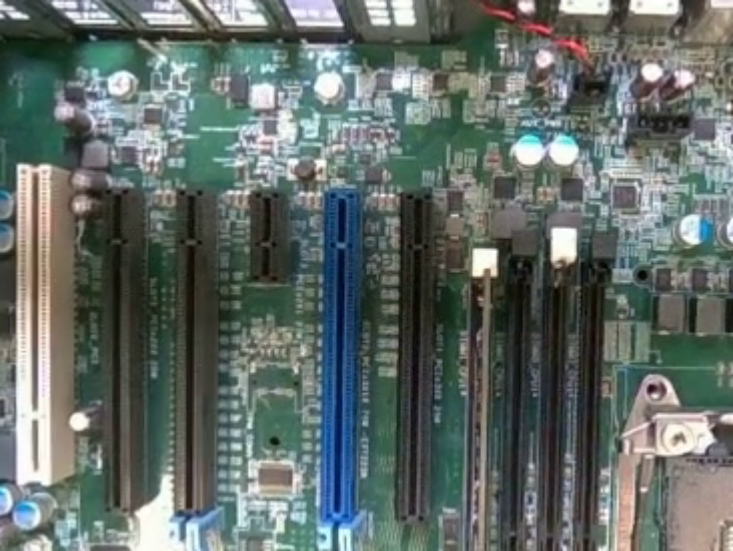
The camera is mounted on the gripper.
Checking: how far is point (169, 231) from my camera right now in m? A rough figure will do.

Roughly 0.23 metres.

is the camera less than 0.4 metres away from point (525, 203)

yes

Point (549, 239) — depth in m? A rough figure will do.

Around 0.21 metres.

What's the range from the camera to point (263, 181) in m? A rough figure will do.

Roughly 0.23 metres.

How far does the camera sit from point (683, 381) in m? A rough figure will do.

0.21 metres.

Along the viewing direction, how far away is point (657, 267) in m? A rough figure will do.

Roughly 0.21 metres from the viewpoint.

